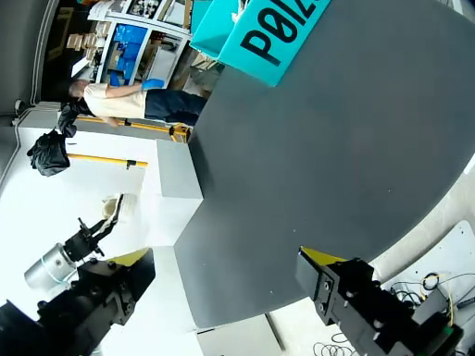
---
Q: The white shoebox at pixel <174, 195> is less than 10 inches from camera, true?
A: No
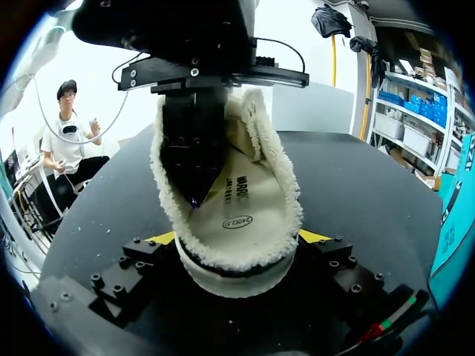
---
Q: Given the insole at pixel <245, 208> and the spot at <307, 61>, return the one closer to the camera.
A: The insole at pixel <245, 208>, I think.
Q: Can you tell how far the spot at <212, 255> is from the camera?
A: About 2.4 inches from the camera.
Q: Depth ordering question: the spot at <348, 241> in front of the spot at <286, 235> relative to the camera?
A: No
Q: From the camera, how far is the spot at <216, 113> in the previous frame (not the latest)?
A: 24.6 inches, roughly.
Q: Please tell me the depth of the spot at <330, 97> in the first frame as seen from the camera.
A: It's about 11.7 inches away.
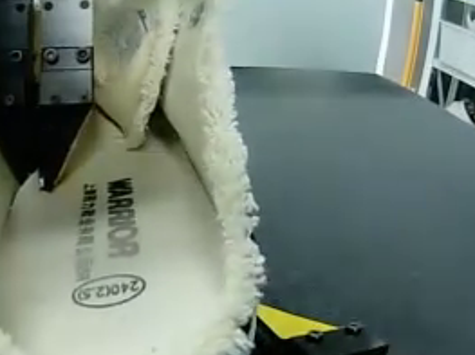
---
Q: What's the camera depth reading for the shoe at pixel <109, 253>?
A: It's roughly 4.0 inches from the lens.
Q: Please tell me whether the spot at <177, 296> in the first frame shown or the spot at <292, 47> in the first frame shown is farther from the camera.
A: The more distant is the spot at <177, 296> in the first frame shown.
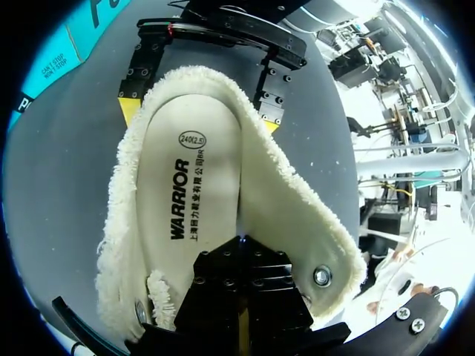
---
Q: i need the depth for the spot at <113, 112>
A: It's about 3.6 inches away.
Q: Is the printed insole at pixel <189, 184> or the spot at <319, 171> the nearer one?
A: The printed insole at pixel <189, 184> is closer to the camera.
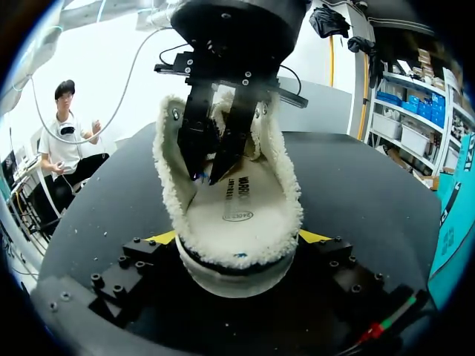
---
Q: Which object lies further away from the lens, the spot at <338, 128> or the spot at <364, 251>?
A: The spot at <338, 128>.
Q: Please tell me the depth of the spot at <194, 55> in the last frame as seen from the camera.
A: Roughly 3.6 inches from the viewpoint.
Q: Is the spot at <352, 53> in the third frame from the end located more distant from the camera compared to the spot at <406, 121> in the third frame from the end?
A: Yes
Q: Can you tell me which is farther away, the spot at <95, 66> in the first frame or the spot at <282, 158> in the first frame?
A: Farther: the spot at <95, 66> in the first frame
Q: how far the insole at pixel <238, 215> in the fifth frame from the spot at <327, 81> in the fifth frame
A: I'd say 73.1 inches.
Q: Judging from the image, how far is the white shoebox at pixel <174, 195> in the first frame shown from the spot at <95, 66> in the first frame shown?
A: 87.2 inches
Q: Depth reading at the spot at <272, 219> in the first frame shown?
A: Looks like 15.2 inches.
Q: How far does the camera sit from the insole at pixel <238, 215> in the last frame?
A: I'd estimate 3.6 inches.
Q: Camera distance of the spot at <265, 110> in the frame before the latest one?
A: Maybe 4.1 inches.
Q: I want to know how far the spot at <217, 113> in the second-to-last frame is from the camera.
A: Somewhere near 3.7 inches.
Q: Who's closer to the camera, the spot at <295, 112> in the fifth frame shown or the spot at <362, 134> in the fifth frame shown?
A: It looks like the spot at <295, 112> in the fifth frame shown is nearer.
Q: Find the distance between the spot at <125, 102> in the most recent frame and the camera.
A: The depth is 42.9 inches.
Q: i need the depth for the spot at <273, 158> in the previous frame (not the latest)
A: About 3.3 inches.
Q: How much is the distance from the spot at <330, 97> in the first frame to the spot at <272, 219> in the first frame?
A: approx 10.3 inches
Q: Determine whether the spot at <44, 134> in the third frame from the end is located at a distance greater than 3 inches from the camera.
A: Yes
